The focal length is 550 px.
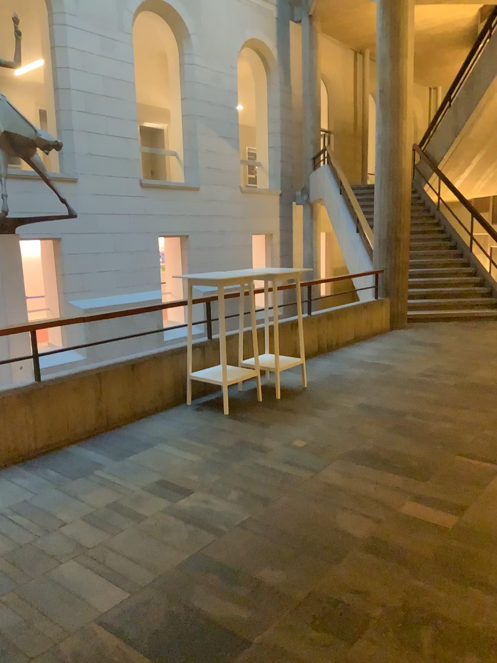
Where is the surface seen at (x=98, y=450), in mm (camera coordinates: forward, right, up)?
(3992, -1082, -917)

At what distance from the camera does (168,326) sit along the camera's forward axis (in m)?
4.78

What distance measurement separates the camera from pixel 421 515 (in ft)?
9.69

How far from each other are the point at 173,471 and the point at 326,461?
1.02 m

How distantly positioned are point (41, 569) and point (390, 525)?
1.73 meters

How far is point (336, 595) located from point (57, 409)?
101 inches

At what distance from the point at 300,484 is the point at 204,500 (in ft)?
1.97

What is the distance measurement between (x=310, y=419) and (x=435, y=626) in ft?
7.92

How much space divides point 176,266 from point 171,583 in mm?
2821

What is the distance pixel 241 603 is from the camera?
7.51 ft

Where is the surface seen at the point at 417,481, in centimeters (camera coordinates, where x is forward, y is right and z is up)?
(334, 103, -96)

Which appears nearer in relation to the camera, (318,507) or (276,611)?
(276,611)

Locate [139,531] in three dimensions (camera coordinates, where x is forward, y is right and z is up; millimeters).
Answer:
(2873, -562, -1079)

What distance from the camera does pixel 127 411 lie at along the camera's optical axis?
4.62m

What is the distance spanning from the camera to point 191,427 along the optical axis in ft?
14.6

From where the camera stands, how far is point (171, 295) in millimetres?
4723

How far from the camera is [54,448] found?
13.4ft

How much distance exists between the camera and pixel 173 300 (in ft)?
15.5

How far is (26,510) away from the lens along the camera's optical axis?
3.12 meters
